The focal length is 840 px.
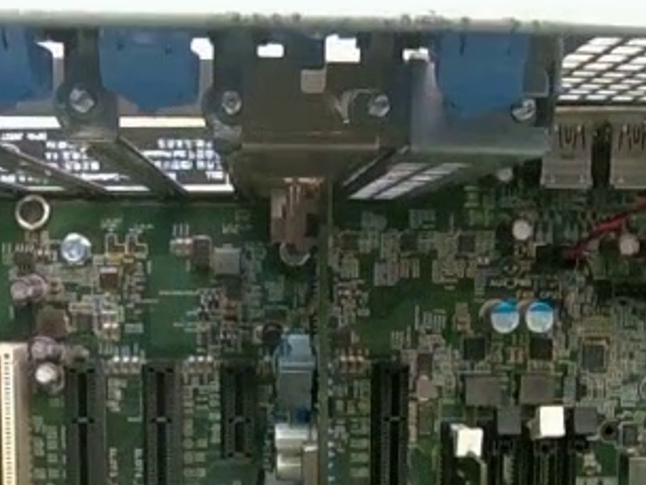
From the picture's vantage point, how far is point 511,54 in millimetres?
106

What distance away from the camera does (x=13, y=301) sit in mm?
220

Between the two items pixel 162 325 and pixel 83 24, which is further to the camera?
pixel 162 325

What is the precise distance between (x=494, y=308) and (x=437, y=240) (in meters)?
0.024

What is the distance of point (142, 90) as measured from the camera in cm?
10.8

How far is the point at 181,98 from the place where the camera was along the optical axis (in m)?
0.110

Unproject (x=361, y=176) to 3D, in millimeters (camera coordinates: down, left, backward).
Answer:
(-12, -7, -162)

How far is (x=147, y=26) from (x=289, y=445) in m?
0.104

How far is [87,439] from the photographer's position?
0.219 meters

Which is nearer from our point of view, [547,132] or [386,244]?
[547,132]

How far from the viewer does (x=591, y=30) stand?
0.262 ft

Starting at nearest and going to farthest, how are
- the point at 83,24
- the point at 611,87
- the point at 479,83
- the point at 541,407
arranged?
the point at 83,24 < the point at 479,83 < the point at 611,87 < the point at 541,407

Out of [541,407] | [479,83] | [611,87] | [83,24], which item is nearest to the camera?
[83,24]

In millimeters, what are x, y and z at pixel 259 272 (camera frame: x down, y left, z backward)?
(8, 17, -226)

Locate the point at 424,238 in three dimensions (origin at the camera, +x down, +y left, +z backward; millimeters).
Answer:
(-1, -28, -229)

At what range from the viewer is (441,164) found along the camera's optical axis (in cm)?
13.5

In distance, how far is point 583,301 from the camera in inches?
9.10

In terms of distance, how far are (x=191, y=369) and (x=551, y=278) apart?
0.102m

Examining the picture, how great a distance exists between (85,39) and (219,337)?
0.123m

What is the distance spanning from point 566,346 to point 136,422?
0.394 feet

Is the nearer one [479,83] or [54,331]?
[479,83]

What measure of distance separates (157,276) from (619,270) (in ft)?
0.413

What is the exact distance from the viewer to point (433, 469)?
0.227 meters
